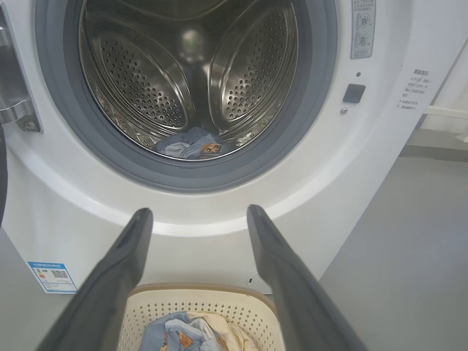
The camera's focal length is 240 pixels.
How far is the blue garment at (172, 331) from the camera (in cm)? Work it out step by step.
Real size: about 12.1 cm
Edge pixels: (145, 331), (213, 331)
Size in pixels = 213 - 145 = 68 px
Depth = focal length * real size / size in pixels = 240 * 12.1 / 68 = 42.7 cm
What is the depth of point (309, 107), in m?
0.293
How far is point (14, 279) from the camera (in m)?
0.490
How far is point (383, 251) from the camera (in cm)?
64.8
